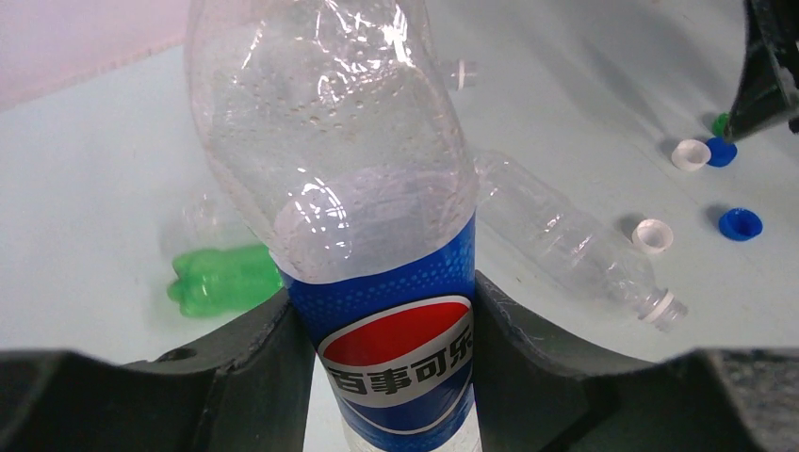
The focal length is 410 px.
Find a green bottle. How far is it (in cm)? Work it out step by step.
Pixel: (228, 280)
Opposite edges: (218, 249), (228, 309)
Apparent size = √((228 − 218)² + (309 − 249)²) = 61 px
Actual size ≈ 5.3 cm
Distance from the camera = focal length × actual size ÷ apparent size = 410 × 5.3 ÷ 61 = 35.6 cm
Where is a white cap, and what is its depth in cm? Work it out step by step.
Pixel: (692, 151)
Opposite edges: (678, 143), (701, 166)
Apparent size = √((701 − 678)² + (166 − 143)²) = 33 px
Actual size ≈ 3.1 cm
Distance from the camera = focal length × actual size ÷ apparent size = 410 × 3.1 ÷ 33 = 38.5 cm
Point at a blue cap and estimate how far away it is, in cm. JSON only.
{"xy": [739, 221], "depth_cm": 37.6}
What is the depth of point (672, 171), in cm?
40.9
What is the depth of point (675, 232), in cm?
38.1
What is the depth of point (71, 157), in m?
0.480
